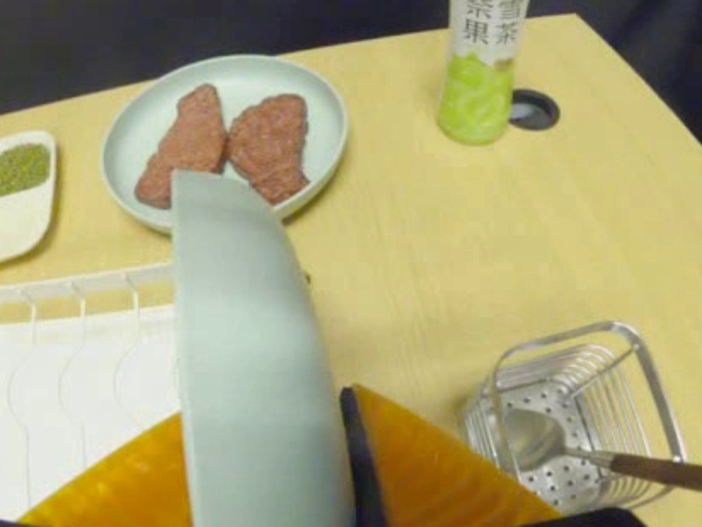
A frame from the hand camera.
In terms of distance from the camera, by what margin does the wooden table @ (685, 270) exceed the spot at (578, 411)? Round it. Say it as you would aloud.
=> seven centimetres
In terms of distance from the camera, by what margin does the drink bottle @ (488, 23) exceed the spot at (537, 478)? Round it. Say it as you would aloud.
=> five centimetres
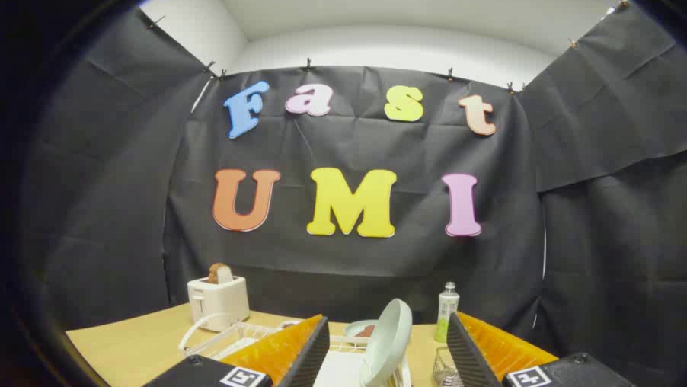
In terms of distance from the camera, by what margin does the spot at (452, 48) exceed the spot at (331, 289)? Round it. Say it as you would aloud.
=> forty-one centimetres
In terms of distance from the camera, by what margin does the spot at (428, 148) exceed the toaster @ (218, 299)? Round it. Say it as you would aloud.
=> forty-eight centimetres
